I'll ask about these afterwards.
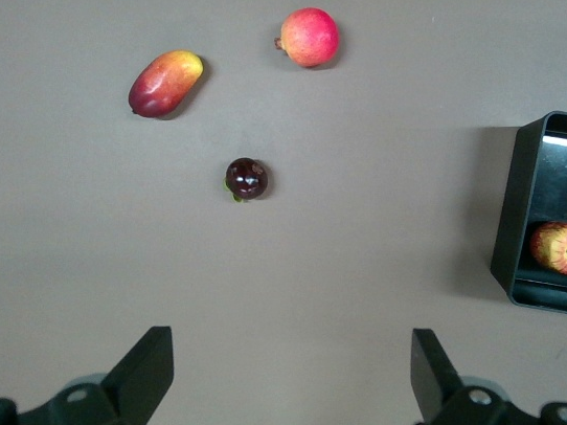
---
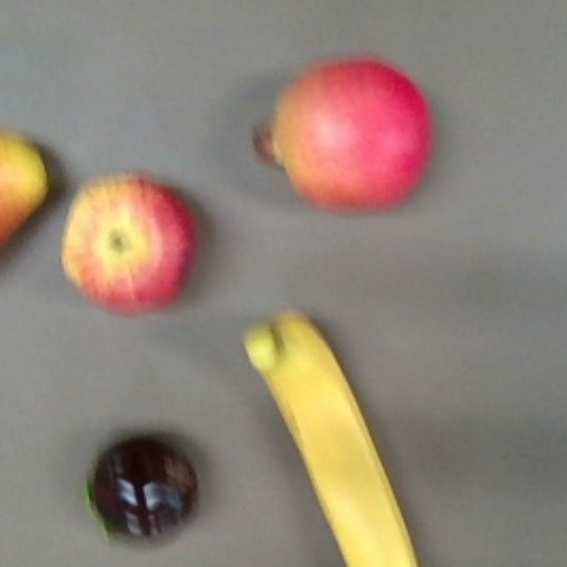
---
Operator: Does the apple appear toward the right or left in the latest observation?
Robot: Left.
